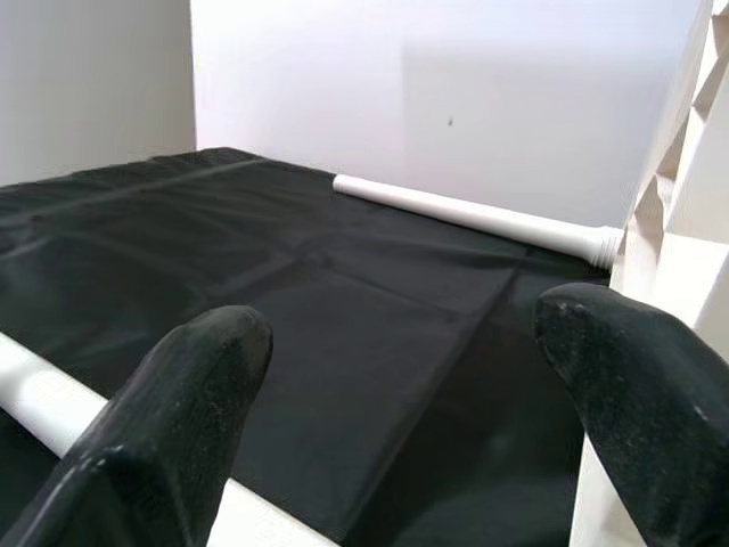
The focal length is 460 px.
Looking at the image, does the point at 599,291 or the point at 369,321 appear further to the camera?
the point at 369,321

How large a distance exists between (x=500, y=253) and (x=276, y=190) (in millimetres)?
368

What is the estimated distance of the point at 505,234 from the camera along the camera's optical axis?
2.003 ft

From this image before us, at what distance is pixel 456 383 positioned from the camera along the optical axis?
0.341m

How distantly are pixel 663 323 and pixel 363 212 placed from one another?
612 mm

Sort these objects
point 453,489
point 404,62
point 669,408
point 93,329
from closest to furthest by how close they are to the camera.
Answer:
1. point 669,408
2. point 453,489
3. point 93,329
4. point 404,62

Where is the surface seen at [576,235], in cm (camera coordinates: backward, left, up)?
(-56.9, -26.1, 4.0)

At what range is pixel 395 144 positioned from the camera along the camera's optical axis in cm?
71.7

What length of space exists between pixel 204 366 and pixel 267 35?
33.74 inches

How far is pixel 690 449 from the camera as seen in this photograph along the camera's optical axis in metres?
0.060

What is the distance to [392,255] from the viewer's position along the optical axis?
53.5 centimetres

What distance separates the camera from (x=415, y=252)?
54.8 cm

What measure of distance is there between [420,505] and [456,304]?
0.753 ft

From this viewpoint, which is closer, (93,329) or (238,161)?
(93,329)

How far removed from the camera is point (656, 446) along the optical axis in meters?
0.067

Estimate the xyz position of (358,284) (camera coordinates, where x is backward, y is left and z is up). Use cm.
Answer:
(-46.7, 0.7, -1.7)

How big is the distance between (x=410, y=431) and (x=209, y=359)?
24.3cm

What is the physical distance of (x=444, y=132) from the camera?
0.675 meters

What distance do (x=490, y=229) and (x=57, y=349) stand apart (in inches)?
19.54

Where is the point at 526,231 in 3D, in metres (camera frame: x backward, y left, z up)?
(-0.595, -0.208, 0.046)

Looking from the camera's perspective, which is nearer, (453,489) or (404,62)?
(453,489)

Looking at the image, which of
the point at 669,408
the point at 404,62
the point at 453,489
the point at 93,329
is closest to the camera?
the point at 669,408

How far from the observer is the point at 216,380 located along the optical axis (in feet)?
0.238
